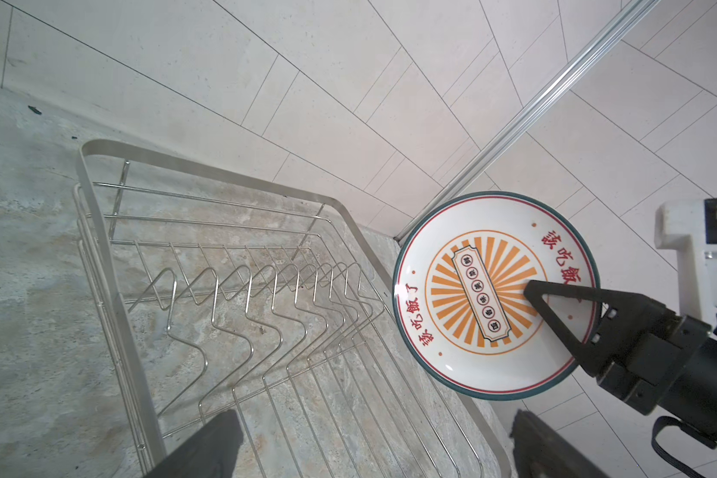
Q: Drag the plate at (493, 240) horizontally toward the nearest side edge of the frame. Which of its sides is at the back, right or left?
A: left
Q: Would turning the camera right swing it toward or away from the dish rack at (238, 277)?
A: away from
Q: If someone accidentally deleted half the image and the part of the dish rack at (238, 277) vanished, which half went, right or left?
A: left
